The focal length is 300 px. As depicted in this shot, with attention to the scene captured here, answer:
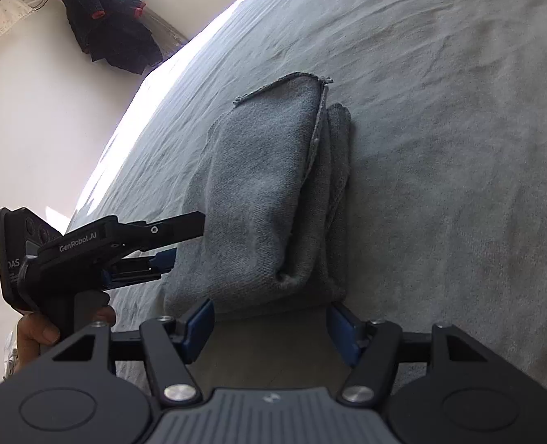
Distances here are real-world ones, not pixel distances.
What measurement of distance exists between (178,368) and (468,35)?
0.302 metres

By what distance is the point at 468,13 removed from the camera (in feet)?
0.636

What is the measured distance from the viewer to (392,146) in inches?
7.54

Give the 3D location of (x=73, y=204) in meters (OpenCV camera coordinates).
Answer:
(-1.269, -0.122, 1.629)

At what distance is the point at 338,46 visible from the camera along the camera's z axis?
12.23 inches

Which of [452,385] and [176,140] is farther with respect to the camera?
[176,140]

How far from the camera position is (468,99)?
6.43 inches

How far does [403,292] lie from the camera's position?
142 millimetres

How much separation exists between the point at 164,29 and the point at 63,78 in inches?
37.89

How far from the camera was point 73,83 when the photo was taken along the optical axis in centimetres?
177.7

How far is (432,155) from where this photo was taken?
16.6 cm

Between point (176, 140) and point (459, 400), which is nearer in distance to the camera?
point (459, 400)

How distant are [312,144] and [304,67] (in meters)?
0.225

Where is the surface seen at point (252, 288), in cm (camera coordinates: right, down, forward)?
(-0.9, 2.9, 13.2)

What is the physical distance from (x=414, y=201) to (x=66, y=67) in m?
2.608

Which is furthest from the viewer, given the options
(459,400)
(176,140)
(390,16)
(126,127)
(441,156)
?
(126,127)

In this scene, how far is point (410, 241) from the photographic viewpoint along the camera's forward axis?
0.152 m

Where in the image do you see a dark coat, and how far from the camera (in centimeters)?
[112, 23], 174.6 centimeters
